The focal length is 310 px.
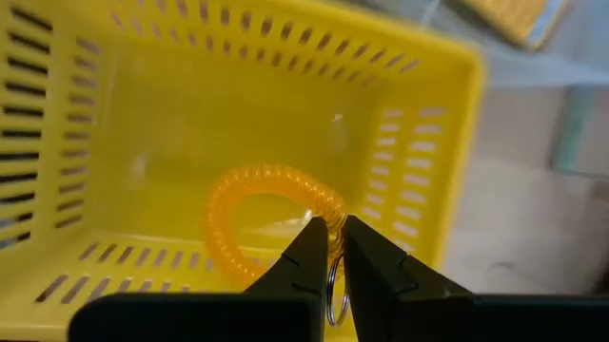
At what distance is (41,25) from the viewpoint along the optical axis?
3.83 inches

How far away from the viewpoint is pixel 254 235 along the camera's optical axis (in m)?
0.152

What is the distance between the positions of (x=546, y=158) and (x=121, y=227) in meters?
0.241

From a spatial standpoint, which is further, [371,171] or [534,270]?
[534,270]

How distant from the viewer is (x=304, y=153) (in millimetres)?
156

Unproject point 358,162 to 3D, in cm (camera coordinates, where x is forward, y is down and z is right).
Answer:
(16.1, -0.6, 2.7)

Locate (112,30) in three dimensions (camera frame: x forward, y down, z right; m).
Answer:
(0.120, -0.056, -0.077)

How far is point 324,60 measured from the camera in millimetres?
130

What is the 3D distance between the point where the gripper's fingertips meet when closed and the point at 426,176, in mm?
42

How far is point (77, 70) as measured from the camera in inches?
4.46

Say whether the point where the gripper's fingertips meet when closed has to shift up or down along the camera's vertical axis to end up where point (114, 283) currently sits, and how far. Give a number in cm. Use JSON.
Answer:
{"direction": "down", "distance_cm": 2.2}

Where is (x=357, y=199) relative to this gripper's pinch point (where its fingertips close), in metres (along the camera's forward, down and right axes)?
(0.052, -0.005, 0.016)

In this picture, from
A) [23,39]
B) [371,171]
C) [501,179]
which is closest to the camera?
[23,39]

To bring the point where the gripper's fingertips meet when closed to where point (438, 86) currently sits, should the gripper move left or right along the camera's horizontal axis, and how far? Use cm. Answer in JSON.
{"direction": "right", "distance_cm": 4.1}

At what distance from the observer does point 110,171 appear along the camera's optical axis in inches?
5.45

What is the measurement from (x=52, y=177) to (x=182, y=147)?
5.0 centimetres

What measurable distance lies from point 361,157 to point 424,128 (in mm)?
42

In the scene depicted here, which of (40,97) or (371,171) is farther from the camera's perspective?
(371,171)

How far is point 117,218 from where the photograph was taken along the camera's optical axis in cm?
14.3

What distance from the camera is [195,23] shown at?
0.360ft

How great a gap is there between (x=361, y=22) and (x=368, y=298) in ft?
0.266

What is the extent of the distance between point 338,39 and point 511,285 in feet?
0.625

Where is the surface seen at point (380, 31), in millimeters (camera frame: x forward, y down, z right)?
(99, -46, 24)

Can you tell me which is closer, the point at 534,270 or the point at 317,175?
the point at 317,175

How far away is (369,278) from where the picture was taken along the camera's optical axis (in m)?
0.073

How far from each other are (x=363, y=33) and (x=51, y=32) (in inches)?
4.02

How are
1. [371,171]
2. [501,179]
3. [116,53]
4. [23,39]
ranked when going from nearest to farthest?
1. [23,39]
2. [116,53]
3. [371,171]
4. [501,179]
